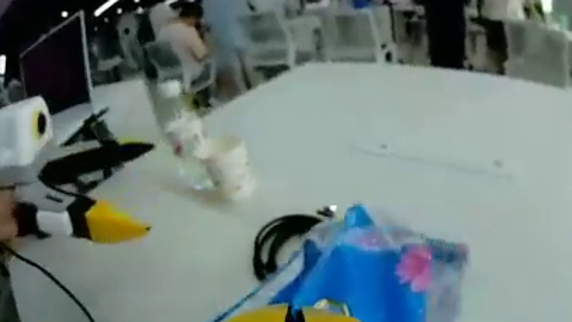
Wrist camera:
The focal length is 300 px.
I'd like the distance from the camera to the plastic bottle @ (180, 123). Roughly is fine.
~41 centimetres.
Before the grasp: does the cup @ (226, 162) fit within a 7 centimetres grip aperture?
Yep.
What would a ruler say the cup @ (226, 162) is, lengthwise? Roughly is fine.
~9 centimetres.
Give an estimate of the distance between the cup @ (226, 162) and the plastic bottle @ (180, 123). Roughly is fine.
~10 centimetres.
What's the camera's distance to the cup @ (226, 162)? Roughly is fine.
~39 centimetres.
